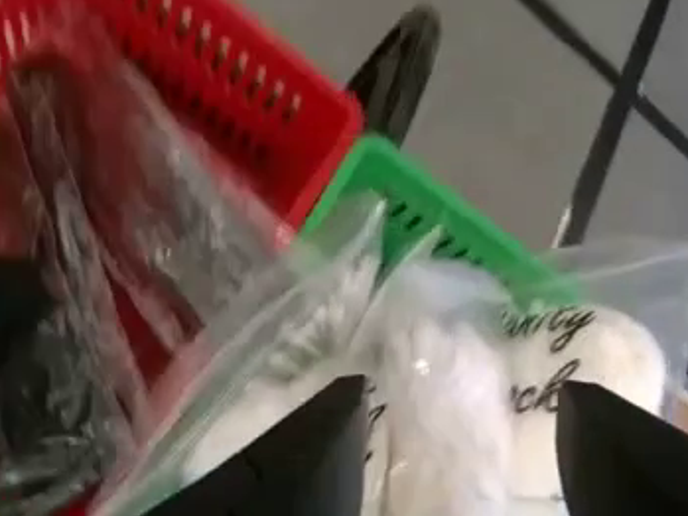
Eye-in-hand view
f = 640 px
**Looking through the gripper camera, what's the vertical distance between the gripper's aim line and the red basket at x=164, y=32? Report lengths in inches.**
That's 2.4 inches up, gripper frame.

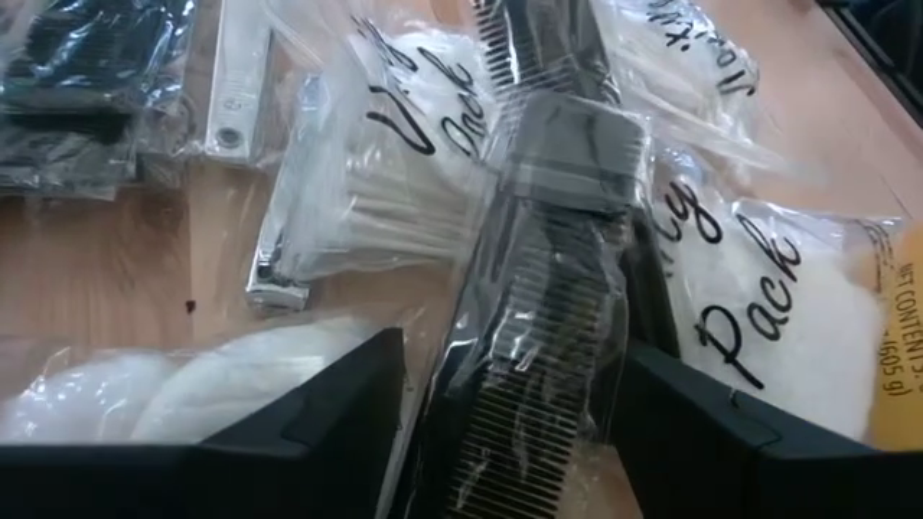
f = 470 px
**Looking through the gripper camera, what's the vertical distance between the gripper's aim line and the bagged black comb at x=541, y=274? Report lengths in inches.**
That's 0.9 inches up, gripper frame.

